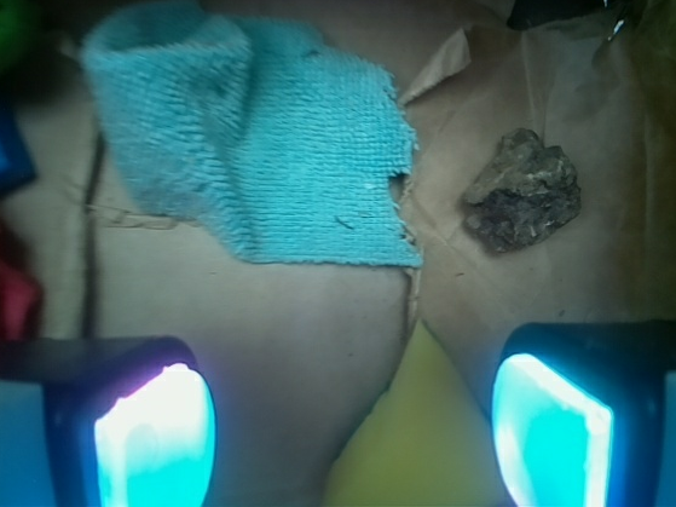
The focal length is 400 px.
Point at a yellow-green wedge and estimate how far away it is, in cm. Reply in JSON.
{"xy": [412, 441], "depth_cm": 10.3}
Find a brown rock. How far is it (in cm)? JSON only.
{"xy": [523, 190], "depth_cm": 11.8}
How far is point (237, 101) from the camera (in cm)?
11.8
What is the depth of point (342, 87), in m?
0.126
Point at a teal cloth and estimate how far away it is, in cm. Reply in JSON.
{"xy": [250, 132], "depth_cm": 13.1}
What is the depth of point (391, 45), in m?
0.138
